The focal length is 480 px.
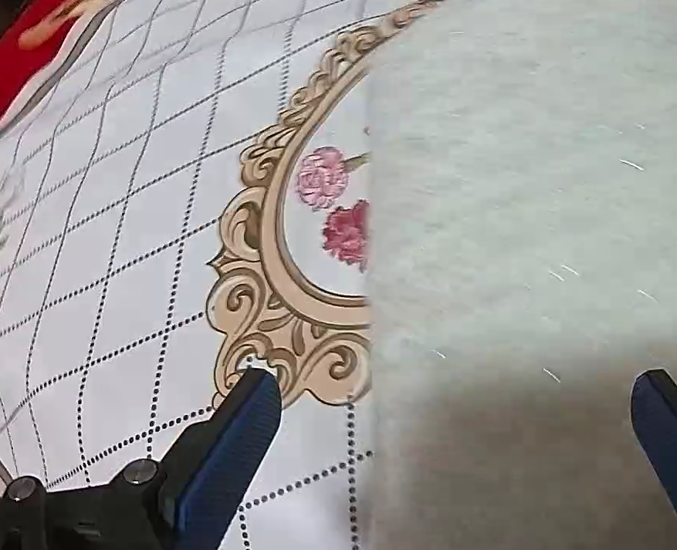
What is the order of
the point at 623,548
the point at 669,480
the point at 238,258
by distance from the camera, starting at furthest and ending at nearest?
the point at 238,258
the point at 623,548
the point at 669,480

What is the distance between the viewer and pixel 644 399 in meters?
0.094

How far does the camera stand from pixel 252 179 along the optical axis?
28.8cm

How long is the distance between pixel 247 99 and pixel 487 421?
0.262 metres

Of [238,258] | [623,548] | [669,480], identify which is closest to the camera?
[669,480]

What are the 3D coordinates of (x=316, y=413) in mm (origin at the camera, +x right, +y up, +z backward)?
(-13, -68, -226)

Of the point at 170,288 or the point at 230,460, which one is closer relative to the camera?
the point at 230,460

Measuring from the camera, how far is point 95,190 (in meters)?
0.317

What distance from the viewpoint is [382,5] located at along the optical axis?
339 millimetres

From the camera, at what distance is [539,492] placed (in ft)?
0.578

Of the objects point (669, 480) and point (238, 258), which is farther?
point (238, 258)

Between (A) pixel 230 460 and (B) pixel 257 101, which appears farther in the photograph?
(B) pixel 257 101

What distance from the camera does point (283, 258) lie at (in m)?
0.263

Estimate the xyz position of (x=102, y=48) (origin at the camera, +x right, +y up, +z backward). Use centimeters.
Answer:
(-25.5, 21.7, -39.7)

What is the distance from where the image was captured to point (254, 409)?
4.09 inches

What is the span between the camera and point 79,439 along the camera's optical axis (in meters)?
0.249

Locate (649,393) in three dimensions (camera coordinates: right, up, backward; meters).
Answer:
(0.072, -0.030, -0.092)

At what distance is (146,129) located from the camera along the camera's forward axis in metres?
0.330

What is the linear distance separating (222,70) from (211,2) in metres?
0.117

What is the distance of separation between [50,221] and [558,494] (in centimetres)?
37.5

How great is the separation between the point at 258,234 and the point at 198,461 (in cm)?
19.8

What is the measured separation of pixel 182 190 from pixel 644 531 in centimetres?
32.2

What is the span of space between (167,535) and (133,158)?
30.8 cm
